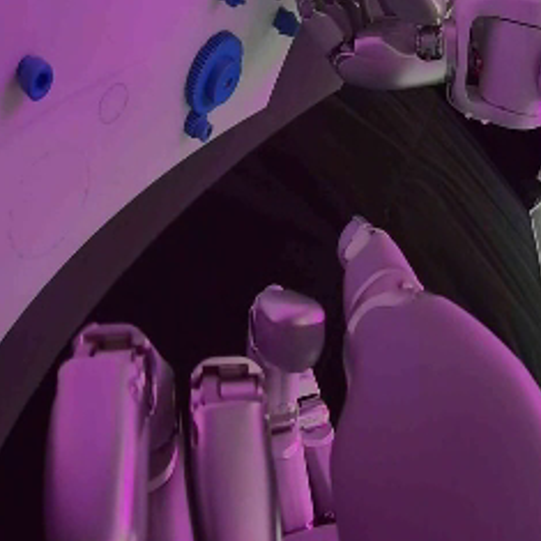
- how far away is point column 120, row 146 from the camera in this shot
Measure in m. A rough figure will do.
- 0.23 m
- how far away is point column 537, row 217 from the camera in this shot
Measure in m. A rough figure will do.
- 2.11 m
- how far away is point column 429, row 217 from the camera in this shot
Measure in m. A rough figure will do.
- 1.36 m
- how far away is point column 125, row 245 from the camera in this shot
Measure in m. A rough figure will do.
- 0.33 m
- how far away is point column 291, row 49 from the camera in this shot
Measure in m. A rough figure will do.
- 0.39 m
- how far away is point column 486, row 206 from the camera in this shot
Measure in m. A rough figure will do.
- 1.79 m
